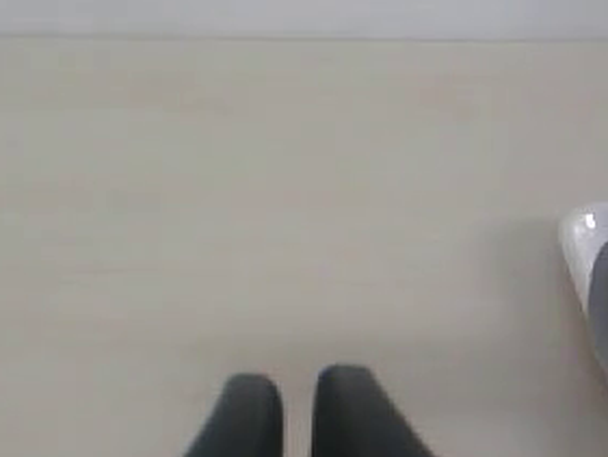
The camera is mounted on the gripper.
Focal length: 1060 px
Measured in 3D, the distance from the point at x=163, y=282 to the point at x=319, y=206 is 9 cm.
Out of the point at x=319, y=206 and the point at x=407, y=87, closest to the camera is the point at x=319, y=206.
The actual distance between the point at x=537, y=213 and the point at x=366, y=167 is close to 9 cm.
The distance from the camera to the point at x=59, y=297 comes out to 45 cm.
